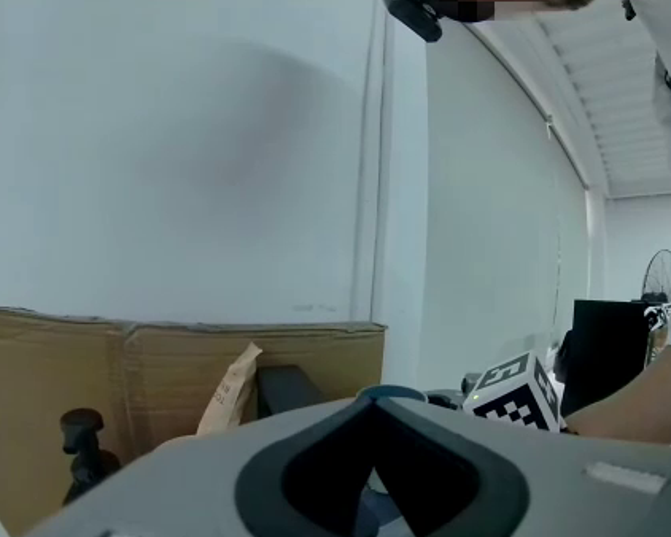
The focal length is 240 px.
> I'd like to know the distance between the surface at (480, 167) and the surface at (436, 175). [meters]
0.325 m
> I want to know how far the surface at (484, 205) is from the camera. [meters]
0.857 m
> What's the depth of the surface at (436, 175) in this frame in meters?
0.724 m
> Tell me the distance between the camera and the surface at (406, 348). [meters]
0.370 m
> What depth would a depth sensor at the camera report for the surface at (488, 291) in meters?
0.872 m
